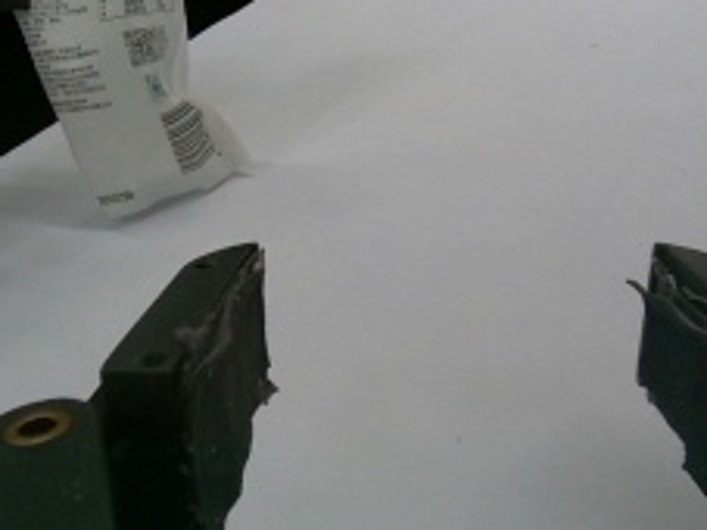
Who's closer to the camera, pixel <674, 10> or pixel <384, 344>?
pixel <384, 344>
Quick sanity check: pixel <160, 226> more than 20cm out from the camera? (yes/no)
yes
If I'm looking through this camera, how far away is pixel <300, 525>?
~17.9cm
